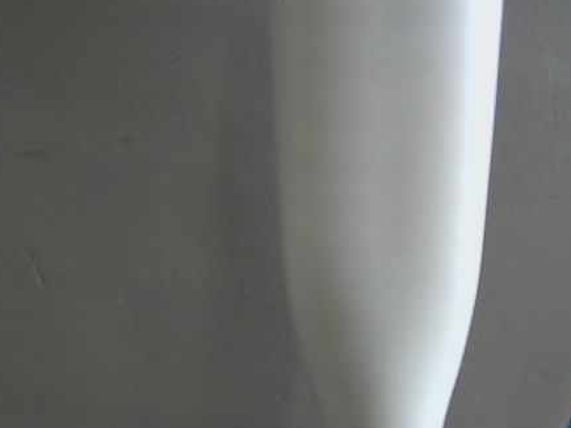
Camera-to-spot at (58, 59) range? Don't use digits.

Thirty-one centimetres

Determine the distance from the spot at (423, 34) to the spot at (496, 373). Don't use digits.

Thirty centimetres

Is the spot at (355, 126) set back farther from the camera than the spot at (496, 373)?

No

